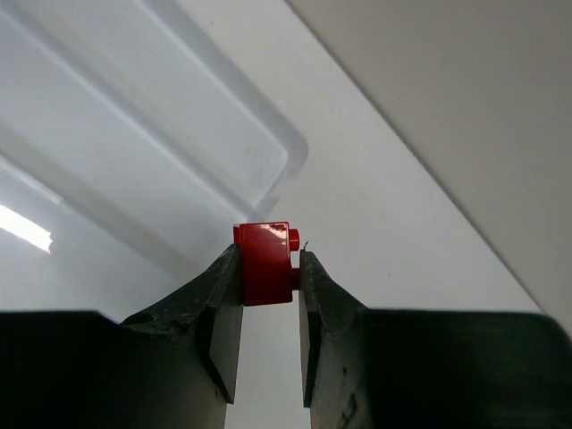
Pick the farther one: the spot at pixel <292, 118> or the spot at pixel <488, 359>.
the spot at pixel <292, 118>

Estimate, in the real 3D scene, the distance from the spot at pixel <522, 96> to the spot at pixel <184, 365>. Roughly is fine. Write numbers in words.
three hundred fifty-six millimetres

Please estimate how far the spot at pixel <488, 359> lies from the spot at pixel <96, 240>. Roughly is fine. Write numbers in words.
two hundred seventy-two millimetres

Tell me which of the spot at pixel <96, 240> and the spot at pixel <450, 120> sits nearer to the lens.
the spot at pixel <96, 240>

How far is the spot at pixel <495, 45> from me, looking through this camera? Roughly is fine. Write numbers in words.
two hundred eighty-two millimetres

What's the depth of the spot at pixel <184, 365> in this frame? Roughly is fine. Write numbers in words.
sixty millimetres

Camera distance of the spot at pixel <522, 96>? Roughly is fine. Write numbers in words.
three hundred three millimetres

The spot at pixel <292, 118> to the spot at pixel <450, 120>, how far? Roughly is fine. Write numbers in words.
one hundred sixty-seven millimetres

